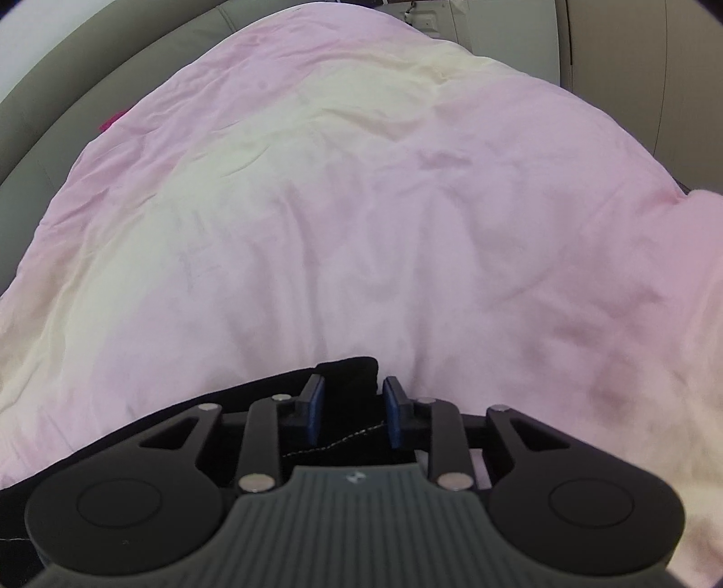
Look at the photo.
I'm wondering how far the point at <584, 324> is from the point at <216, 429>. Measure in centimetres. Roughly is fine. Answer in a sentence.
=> The direct distance between the point at <216, 429> and the point at <584, 324> works out to 15cm.
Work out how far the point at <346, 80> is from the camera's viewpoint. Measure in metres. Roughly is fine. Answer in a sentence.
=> In this image, the depth of the point at <346, 80> is roughly 0.31m.
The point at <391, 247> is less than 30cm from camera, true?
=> Yes
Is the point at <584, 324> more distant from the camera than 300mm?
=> No
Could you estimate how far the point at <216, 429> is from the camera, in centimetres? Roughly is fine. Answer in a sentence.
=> In this image, the depth of the point at <216, 429> is roughly 8cm.
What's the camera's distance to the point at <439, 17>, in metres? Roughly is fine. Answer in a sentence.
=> Relative to the camera, the point at <439, 17> sits at a depth of 0.66m.
